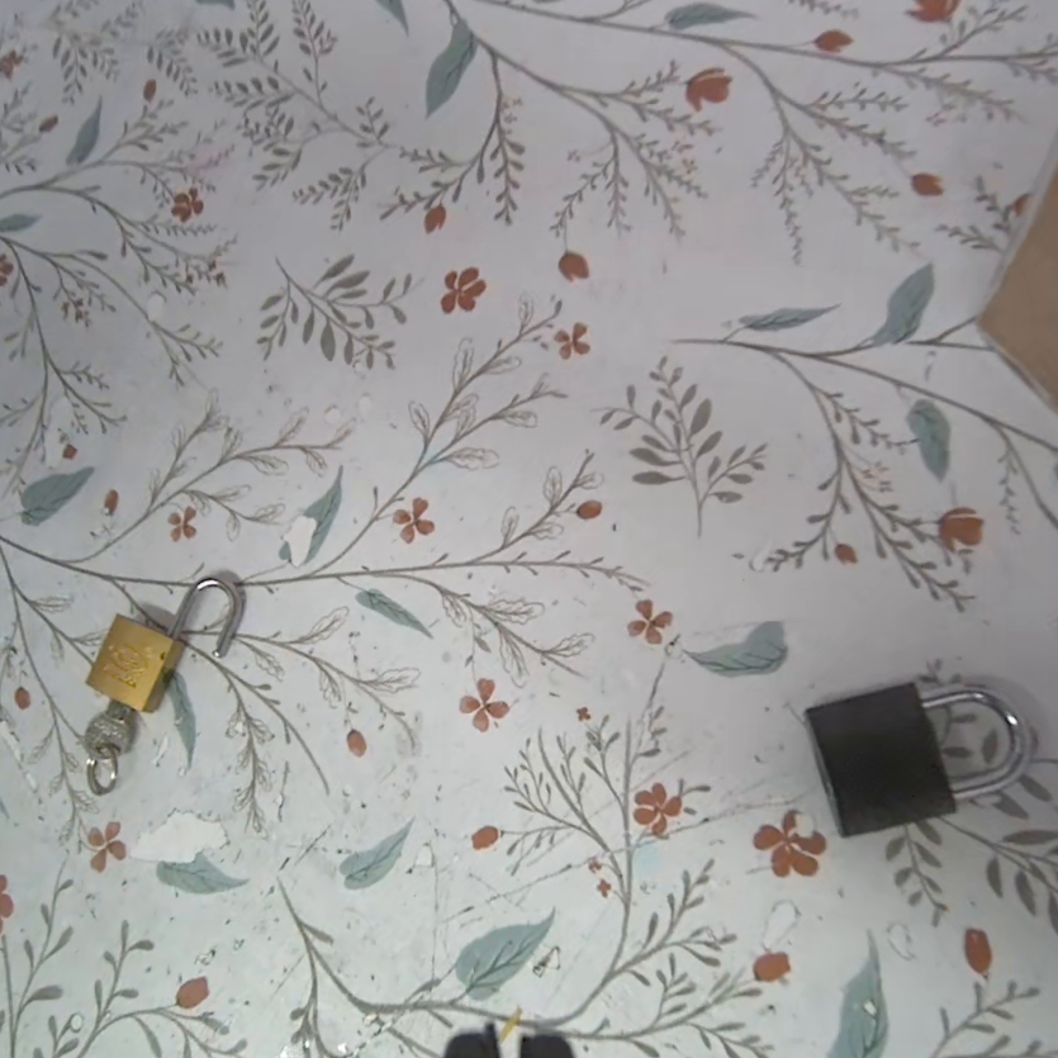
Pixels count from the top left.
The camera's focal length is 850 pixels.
Turn this picture upside down. Is the black padlock at (879, 755) then on the right or left of the small brass padlock at (136, 655)?
Answer:
Left.
If I drag the black padlock at (879, 755) straight away from the small brass padlock at (136, 655), which way does it move in the image, right or left?
Answer:
Right.
